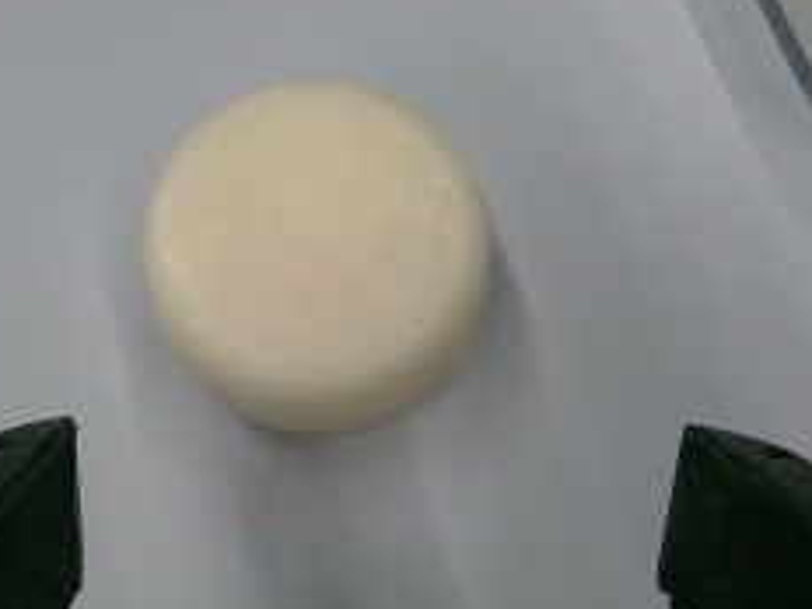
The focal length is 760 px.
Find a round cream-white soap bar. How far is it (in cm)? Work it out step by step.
Pixel: (316, 243)
Opposite edges: (316, 82), (316, 432)
Size in pixels = 432 - 82 = 350 px
Actual size: about 6.6 cm
Distance = focal length * actual size / size in pixels = 760 * 6.6 / 350 = 14.3 cm
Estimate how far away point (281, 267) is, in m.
0.136
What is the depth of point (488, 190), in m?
0.173
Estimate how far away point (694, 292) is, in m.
0.165
